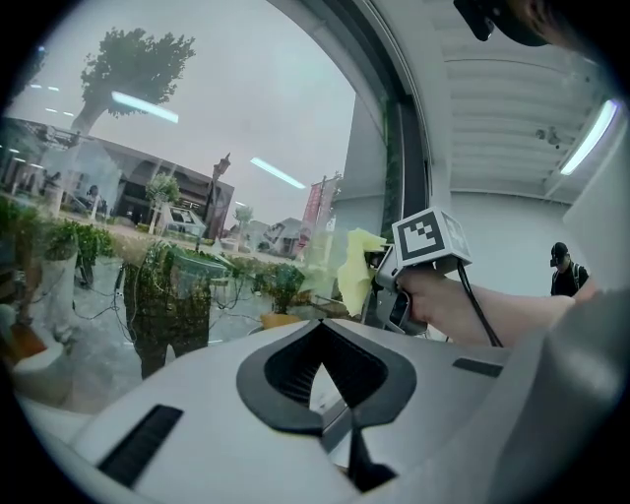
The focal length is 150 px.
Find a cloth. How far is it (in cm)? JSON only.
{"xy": [355, 268], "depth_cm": 29.3}
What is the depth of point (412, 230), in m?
0.171
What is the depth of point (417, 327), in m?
0.182
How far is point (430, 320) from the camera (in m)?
0.159
